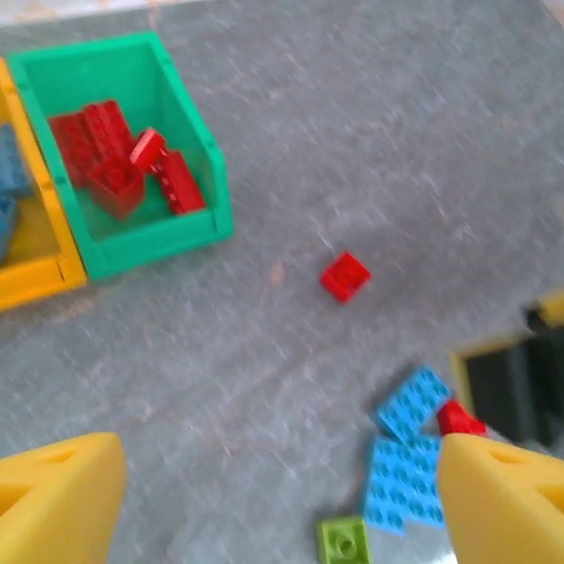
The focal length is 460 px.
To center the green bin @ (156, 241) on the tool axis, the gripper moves 9.7 cm to the left and 5.6 cm down.
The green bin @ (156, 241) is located 29.1 cm from the end effector's fingertips.
